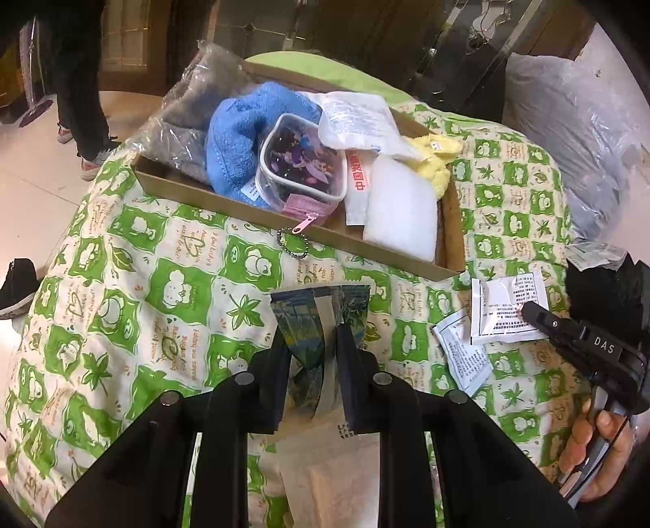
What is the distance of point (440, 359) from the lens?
20.5cm

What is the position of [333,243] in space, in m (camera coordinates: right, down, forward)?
(0.017, -0.019, 0.207)

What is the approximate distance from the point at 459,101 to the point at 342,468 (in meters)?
1.213

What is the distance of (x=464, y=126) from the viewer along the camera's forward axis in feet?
0.977

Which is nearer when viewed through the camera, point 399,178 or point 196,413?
point 196,413

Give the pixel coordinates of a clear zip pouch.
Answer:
[303, 162]

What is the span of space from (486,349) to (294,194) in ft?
0.815

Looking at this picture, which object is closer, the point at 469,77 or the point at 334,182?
the point at 334,182

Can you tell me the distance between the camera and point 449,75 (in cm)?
68.3

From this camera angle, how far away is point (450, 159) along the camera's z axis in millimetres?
255

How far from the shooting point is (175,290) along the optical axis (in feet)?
0.499

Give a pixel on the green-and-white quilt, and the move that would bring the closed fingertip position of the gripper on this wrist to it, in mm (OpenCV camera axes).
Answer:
(163, 285), offset (-102, -22, 19)

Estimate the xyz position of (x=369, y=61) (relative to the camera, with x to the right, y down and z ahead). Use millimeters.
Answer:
(226, -820, 734)

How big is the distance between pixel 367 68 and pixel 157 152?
3.291 feet

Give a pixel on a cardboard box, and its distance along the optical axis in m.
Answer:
[241, 207], 0.174 m

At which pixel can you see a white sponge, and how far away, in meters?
(399,212), 0.192 meters

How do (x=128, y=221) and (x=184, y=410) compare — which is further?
(x=128, y=221)

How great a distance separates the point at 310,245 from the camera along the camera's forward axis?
0.209 metres

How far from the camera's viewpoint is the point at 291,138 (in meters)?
0.181

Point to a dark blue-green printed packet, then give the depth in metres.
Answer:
(321,308), 0.114 metres

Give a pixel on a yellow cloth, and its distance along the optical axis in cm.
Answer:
[433, 160], 22.4 cm

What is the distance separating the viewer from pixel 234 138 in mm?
160

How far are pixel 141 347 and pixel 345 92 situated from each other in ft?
1.091
